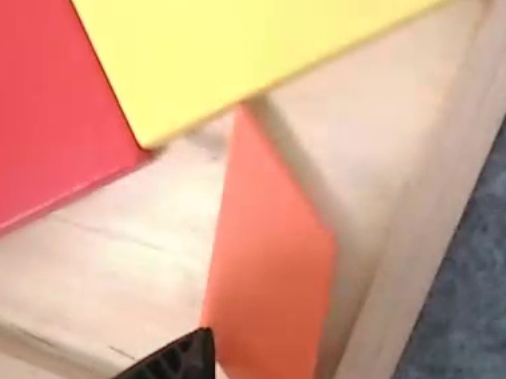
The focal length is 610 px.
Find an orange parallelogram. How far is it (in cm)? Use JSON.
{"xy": [269, 286], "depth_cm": 13.0}
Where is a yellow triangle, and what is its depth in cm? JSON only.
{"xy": [215, 11], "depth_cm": 12.6}
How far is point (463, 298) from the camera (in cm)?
13.0
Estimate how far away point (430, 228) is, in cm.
12.5
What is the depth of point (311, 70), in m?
0.13
